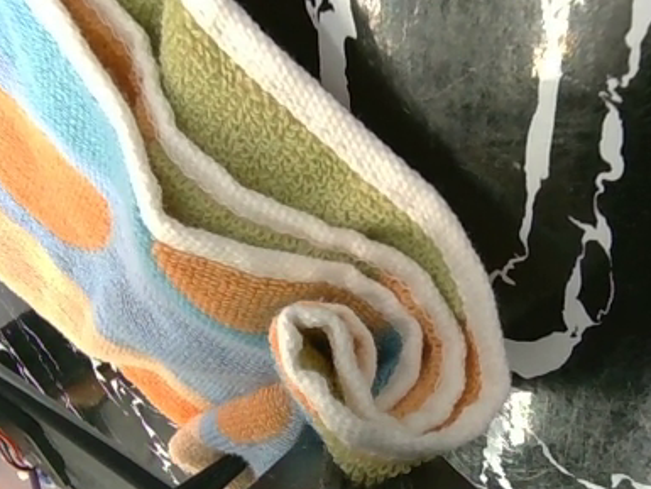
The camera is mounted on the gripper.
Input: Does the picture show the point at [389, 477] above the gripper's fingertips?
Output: no
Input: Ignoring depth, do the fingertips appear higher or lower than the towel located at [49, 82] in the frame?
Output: lower
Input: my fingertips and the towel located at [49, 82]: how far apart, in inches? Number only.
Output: 3.6
